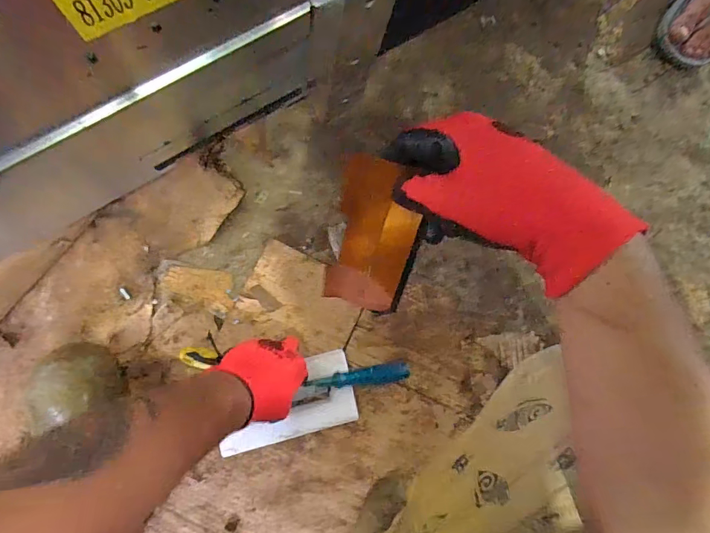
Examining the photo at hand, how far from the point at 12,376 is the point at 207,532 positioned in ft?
1.066

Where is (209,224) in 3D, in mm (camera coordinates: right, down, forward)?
(-199, -57, 573)

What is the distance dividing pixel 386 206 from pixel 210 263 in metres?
0.340

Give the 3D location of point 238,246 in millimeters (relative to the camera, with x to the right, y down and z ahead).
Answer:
(-162, -27, 581)

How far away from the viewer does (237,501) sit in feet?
1.840

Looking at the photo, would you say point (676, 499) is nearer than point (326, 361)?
Yes

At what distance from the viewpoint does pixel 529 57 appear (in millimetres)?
632

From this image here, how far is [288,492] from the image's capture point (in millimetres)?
566

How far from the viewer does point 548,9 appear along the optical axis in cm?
63.9

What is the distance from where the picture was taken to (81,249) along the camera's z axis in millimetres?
567

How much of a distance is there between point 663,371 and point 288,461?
1.559 feet

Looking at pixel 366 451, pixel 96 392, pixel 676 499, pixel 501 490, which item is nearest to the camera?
pixel 676 499

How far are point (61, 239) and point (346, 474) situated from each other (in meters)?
0.497

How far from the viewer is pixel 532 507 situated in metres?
0.282

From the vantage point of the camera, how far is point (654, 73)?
642 millimetres

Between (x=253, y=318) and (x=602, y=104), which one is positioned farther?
(x=602, y=104)

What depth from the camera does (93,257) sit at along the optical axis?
56.7cm

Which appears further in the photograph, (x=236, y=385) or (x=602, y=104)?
(x=602, y=104)

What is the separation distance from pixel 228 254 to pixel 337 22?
0.339 metres

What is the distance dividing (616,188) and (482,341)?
1.084 feet

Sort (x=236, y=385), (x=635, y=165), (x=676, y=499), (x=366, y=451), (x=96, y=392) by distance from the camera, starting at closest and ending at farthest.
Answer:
(x=676, y=499) → (x=236, y=385) → (x=96, y=392) → (x=366, y=451) → (x=635, y=165)

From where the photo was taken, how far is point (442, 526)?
1.011 feet

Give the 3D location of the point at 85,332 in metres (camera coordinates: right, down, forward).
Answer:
(-0.357, 0.088, 0.555)
